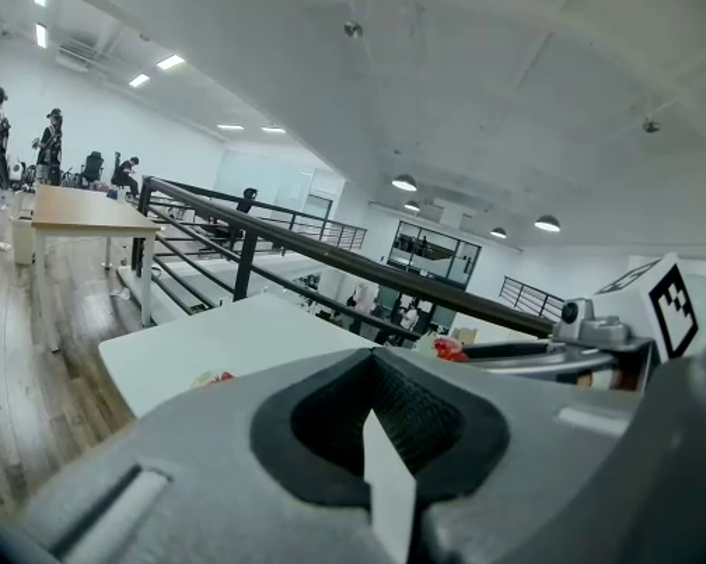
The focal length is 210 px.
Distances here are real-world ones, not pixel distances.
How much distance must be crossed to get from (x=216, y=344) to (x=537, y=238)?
912.7 centimetres

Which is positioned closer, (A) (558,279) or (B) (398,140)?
(B) (398,140)

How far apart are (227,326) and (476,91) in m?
4.209

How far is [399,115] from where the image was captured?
3501mm

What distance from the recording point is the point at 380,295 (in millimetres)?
8976

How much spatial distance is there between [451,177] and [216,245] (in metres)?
6.252

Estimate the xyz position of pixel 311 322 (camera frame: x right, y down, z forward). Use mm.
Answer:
(-150, 148, 770)

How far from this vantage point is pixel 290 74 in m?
1.935

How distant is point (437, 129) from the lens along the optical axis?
3.539m

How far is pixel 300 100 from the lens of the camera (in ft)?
7.731

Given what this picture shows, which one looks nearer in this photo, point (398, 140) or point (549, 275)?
point (398, 140)

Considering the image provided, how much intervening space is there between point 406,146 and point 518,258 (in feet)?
20.888

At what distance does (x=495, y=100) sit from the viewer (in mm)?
2188

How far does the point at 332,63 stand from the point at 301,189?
3409mm

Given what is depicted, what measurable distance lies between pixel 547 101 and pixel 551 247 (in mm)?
5705

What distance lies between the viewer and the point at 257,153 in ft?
17.680

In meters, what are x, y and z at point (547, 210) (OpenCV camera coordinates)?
(5.773, -1.940, 4.589)

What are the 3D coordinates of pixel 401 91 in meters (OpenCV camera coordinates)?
(0.823, -3.400, 2.810)

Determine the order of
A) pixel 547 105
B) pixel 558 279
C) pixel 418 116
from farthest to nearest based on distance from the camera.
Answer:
pixel 558 279 > pixel 418 116 > pixel 547 105

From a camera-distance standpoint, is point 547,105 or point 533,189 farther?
point 533,189

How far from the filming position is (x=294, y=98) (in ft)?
7.458

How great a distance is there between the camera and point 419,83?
2.484m

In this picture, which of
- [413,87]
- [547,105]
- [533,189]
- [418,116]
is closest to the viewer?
[547,105]
